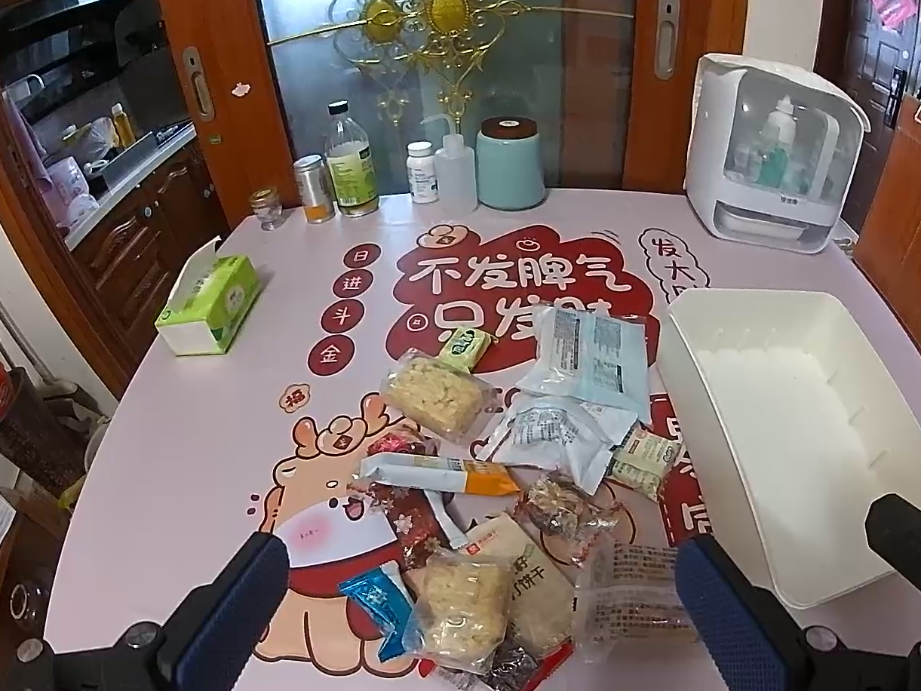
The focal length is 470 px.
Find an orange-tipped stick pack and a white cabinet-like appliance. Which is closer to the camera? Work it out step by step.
Orange-tipped stick pack: at (439, 477), depth ≈ 34.6 cm
White cabinet-like appliance: at (775, 152), depth ≈ 51.2 cm
Comparison: 34.6 < 51.2
Closer to the camera: orange-tipped stick pack
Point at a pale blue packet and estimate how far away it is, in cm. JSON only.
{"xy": [590, 356], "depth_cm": 43.8}
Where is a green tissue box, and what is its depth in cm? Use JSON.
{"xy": [209, 303], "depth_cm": 48.6}
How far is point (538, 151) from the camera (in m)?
0.626
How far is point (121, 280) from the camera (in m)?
1.151
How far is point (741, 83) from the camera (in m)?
0.434
